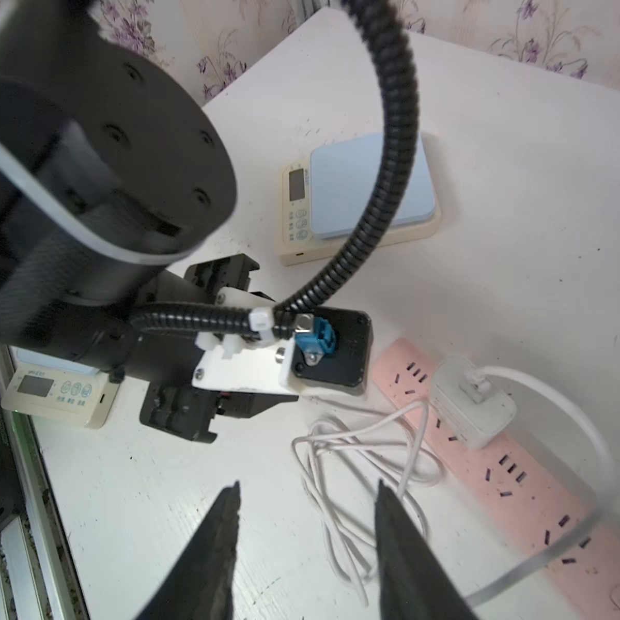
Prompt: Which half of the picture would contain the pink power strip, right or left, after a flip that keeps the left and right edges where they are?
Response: Right

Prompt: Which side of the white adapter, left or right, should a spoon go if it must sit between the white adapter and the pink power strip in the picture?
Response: Right

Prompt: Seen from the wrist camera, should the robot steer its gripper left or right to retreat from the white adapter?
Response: Left

